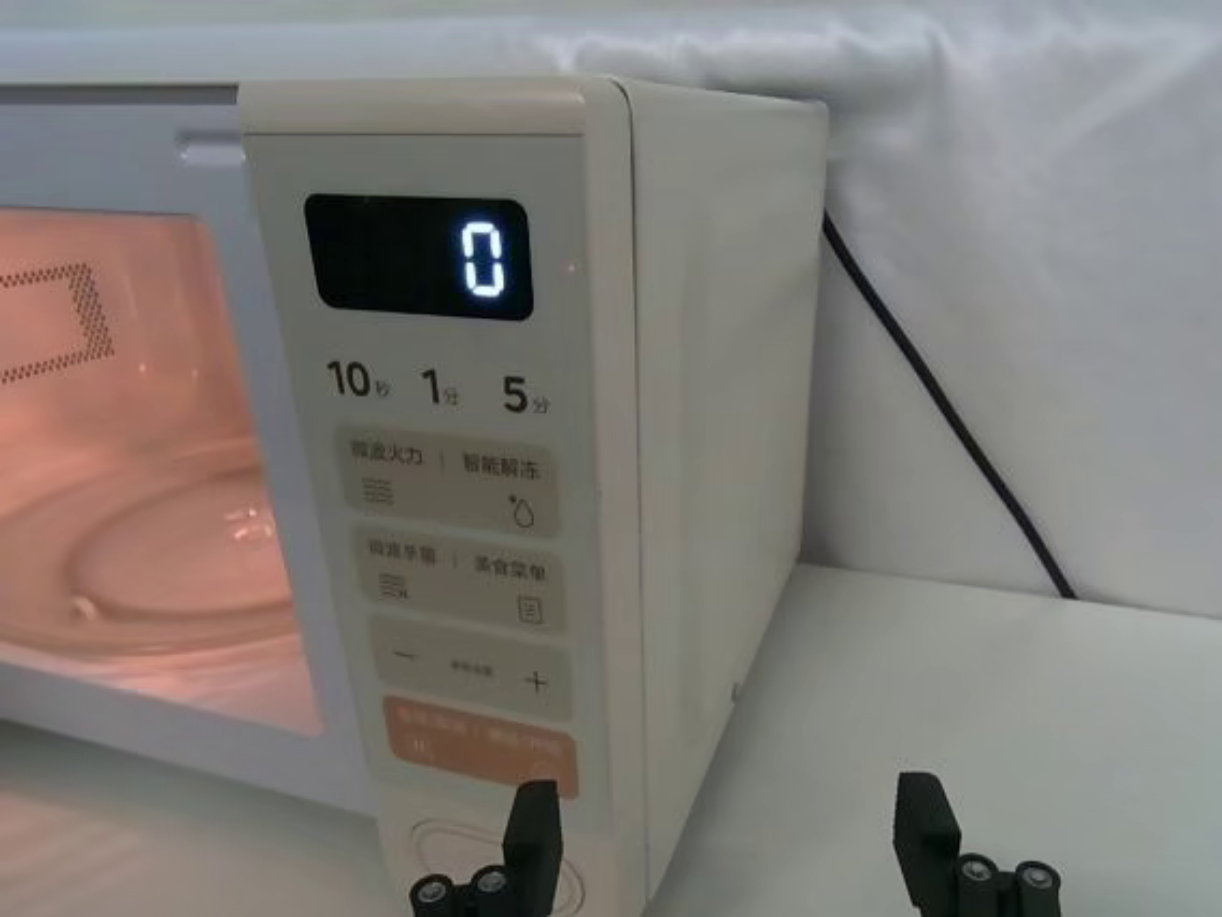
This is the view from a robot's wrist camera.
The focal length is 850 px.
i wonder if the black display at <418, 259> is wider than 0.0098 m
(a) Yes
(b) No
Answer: a
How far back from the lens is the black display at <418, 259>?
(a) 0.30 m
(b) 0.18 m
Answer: b
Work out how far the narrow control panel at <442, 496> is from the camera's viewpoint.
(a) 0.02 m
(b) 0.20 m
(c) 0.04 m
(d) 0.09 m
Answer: b
